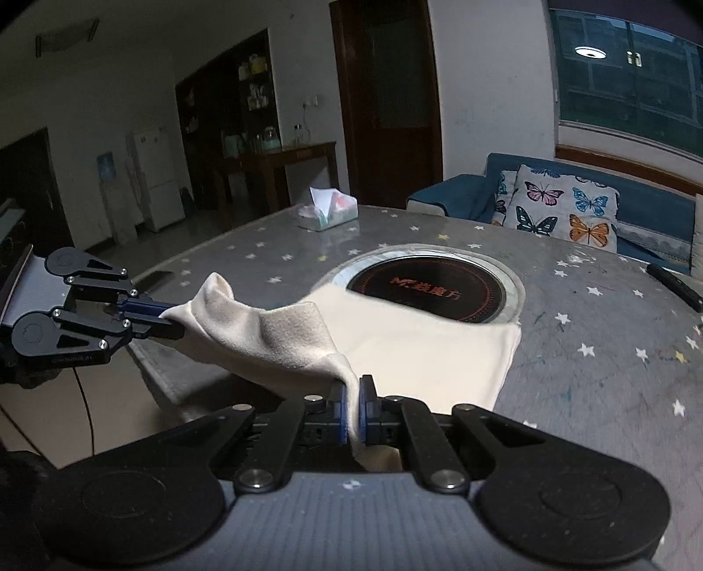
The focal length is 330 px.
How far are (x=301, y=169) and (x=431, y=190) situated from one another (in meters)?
1.759

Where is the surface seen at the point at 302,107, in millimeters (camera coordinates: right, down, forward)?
(-443, -1768, 2540)

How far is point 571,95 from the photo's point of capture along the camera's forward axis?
1654mm

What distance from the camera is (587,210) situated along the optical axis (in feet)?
4.054

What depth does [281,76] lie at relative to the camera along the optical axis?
2492mm

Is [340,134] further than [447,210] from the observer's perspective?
Yes

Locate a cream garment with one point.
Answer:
[422, 347]

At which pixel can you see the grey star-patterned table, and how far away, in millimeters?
(593, 352), 305 millimeters

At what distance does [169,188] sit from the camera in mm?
3683

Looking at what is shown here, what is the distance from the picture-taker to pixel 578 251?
54.0 cm

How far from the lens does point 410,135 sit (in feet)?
7.353

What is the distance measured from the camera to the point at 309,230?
2.464 ft

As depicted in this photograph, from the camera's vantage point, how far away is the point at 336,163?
104.49 inches

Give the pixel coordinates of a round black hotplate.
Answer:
[428,292]

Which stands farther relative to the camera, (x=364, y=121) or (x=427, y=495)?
(x=364, y=121)

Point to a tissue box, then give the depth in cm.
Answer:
(327, 211), 72.8 cm

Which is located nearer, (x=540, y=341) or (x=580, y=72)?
(x=540, y=341)

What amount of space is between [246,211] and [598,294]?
3.835 meters

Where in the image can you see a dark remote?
(677,285)

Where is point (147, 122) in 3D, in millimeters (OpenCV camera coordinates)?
(-2863, -2548, 3399)

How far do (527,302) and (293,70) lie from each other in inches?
118.06

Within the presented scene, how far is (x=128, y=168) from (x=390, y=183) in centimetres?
355.0
